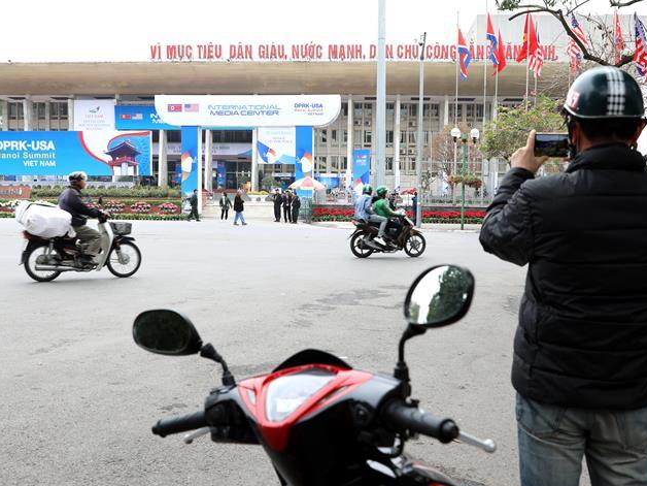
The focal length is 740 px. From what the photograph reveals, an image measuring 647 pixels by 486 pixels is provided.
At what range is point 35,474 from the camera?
3724mm

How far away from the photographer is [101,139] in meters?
54.7

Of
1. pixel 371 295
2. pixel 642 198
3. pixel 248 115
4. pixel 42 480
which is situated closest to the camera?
pixel 642 198

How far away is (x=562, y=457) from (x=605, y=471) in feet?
0.45

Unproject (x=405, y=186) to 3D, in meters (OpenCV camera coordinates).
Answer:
(7.80, -5.39, 70.37)

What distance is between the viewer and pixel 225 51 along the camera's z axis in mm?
65450

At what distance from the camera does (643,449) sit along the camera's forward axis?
2.03 metres

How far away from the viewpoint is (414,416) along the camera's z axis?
4.55 ft

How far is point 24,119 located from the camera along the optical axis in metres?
79.0

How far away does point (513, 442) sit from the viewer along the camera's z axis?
4.29m

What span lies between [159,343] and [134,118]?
69.9 metres

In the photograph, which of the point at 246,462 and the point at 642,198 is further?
the point at 246,462

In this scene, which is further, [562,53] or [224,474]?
[562,53]

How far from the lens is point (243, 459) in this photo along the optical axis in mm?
3969

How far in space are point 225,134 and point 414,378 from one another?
75.3 metres

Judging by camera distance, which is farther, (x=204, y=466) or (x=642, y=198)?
(x=204, y=466)

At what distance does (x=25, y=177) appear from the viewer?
217 ft

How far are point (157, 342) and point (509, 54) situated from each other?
63883 mm

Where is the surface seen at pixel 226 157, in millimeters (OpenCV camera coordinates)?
(-10348, -9080, 78805)

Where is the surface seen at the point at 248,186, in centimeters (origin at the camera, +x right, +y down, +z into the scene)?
(-669, -507, 6637)

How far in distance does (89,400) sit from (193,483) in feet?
5.49

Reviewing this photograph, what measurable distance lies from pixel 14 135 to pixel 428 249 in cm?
4415

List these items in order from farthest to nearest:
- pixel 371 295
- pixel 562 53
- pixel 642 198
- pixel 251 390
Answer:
pixel 562 53, pixel 371 295, pixel 642 198, pixel 251 390
